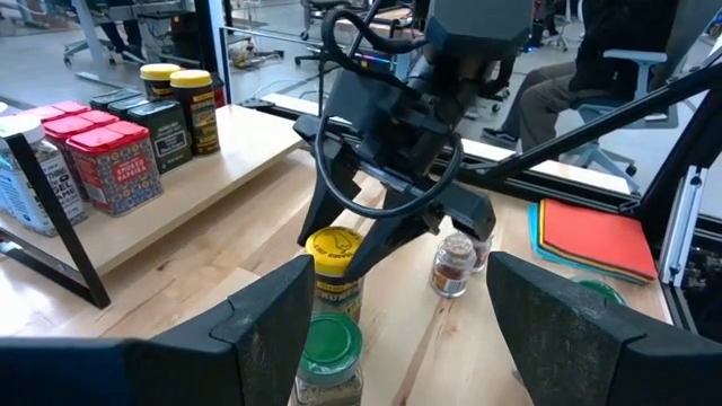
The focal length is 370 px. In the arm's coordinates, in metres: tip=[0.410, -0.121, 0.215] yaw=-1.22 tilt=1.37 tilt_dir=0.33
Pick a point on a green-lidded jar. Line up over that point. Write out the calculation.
Green-lidded jar: at (327, 355)
Spot straight below the gripper: below the image
Offset right in the image ≈ -0.019 m
Offset up in the image ≈ 0.048 m
Image right, in the arm's axes = (cos(yaw), sin(yaw)) = (cos(-1.22), sin(-1.22)) = (0.344, -0.939)
Image up, in the arm's axes = (-sin(yaw), cos(yaw)) = (0.939, 0.344)
Move = offset right · image right + offset up · image up = -0.019 · (0.344, -0.939) + 0.048 · (0.939, 0.344) = (0.039, 0.034) m
Goal = tip + move = (0.410, -0.121) + (0.039, 0.034) = (0.449, -0.087) m
Length of the move = √(0.039² + 0.034²) = 0.052 m
Already lined up (within 0.02 m)? 0.052 ≥ 0.02, so no
